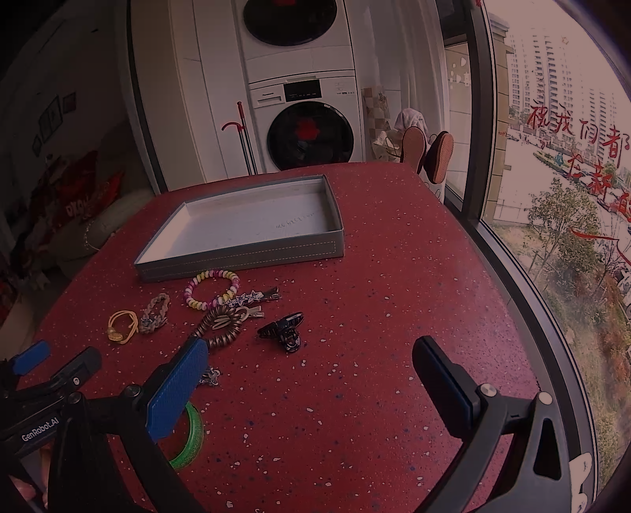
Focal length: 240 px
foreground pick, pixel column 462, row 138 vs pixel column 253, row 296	pixel column 253, row 296
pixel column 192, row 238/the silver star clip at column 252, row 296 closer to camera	silver star clip at column 252, row 296
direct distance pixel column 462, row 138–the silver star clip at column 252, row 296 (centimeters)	182
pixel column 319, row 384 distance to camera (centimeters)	17
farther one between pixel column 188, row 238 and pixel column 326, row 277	pixel column 188, row 238
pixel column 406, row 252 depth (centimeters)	28
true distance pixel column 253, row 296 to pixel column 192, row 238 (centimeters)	21
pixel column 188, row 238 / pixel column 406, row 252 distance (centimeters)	34
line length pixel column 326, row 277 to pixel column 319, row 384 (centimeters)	12
